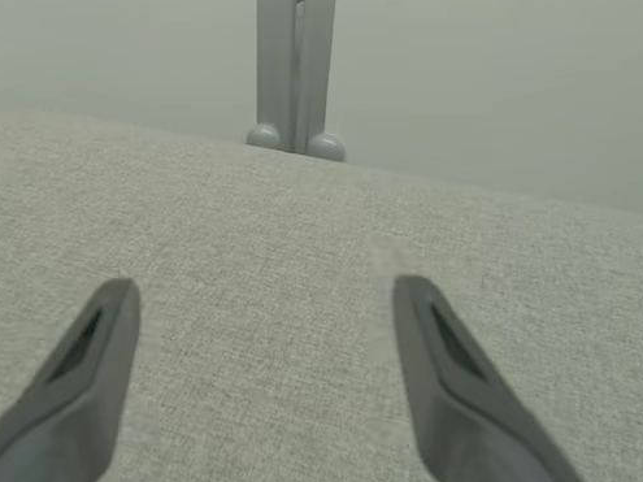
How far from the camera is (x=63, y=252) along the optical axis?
27.4 centimetres

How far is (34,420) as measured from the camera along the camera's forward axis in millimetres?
76

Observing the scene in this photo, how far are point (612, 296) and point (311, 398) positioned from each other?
14.6 centimetres

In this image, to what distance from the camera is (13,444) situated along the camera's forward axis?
7.2 cm

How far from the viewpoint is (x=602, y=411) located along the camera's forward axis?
232 mm

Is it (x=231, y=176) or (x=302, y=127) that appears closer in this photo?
(x=231, y=176)

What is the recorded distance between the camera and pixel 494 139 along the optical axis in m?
0.64

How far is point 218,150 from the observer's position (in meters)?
0.39

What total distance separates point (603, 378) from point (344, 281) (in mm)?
102

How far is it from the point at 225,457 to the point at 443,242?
6.16 inches

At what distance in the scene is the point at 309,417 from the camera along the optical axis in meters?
0.21

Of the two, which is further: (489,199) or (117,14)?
(117,14)

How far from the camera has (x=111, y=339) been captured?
9.1cm

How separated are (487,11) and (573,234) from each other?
317 millimetres

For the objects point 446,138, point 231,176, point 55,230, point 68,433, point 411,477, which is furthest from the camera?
point 446,138

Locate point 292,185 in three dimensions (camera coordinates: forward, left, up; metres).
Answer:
(0.348, 0.016, 0.030)

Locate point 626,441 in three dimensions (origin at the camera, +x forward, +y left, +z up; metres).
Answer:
(0.223, -0.100, -0.066)

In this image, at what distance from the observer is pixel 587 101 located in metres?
0.60

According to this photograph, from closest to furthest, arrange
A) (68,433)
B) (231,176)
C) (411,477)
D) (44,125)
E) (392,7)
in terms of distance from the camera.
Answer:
(68,433) → (411,477) → (231,176) → (44,125) → (392,7)

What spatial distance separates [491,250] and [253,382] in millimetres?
142

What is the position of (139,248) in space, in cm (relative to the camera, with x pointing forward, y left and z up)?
(28.0, 8.1, -0.3)

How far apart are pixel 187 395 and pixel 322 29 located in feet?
1.60

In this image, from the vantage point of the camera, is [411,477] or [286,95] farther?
[286,95]
